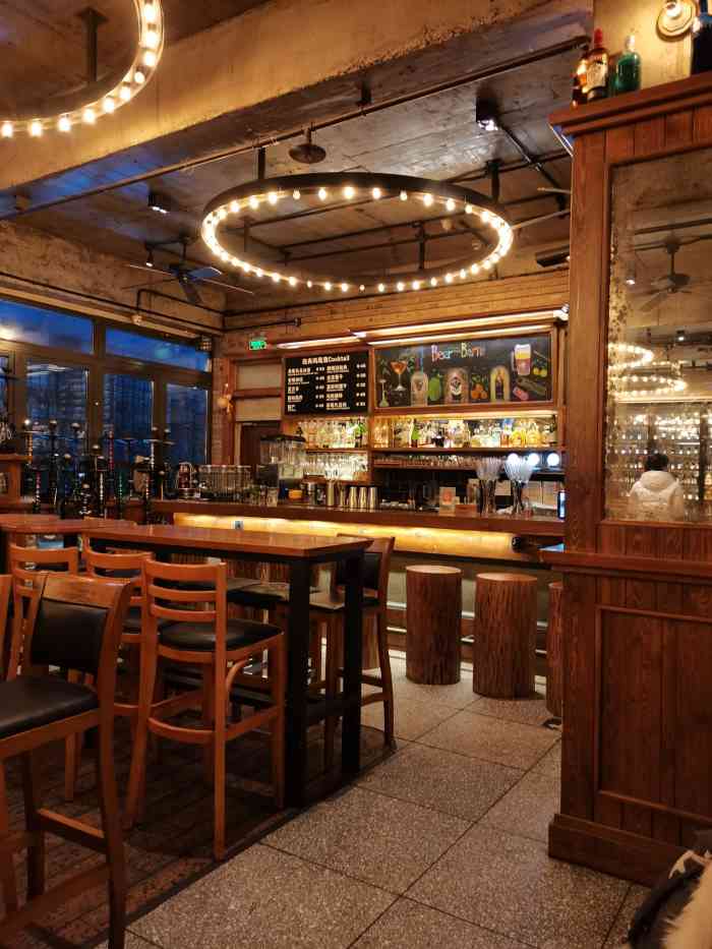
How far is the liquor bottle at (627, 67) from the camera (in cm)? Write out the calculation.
Opposite edges: (628, 36), (628, 92)
Actual span ≈ 19.5 cm
Apparent span = 92 − 36 = 56 px
Focal length ≈ 710 px
Distance = focal length × actual span ÷ apparent span = 710 × 19.5 ÷ 56 = 247.2 cm
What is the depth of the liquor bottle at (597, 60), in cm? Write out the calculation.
Opposite edges: (599, 28), (596, 99)
Actual span ≈ 26.1 cm
Apparent span = √((599 − 596)² + (99 − 28)²) = 71 px
Distance = focal length × actual span ÷ apparent span = 710 × 26.1 ÷ 71 = 261.0 cm
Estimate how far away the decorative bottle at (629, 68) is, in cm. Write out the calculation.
Opposite edges: (630, 35), (630, 92)
Actual span ≈ 19.8 cm
Apparent span = 92 − 35 = 57 px
Distance = focal length × actual span ÷ apparent span = 710 × 19.8 ÷ 57 = 246.6 cm
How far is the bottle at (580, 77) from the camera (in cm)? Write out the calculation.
Opposite edges: (584, 42), (583, 103)
Actual span ≈ 22.0 cm
Apparent span = √((584 − 583)² + (103 − 42)²) = 61 px
Distance = focal length × actual span ÷ apparent span = 710 × 22.0 ÷ 61 = 256.1 cm
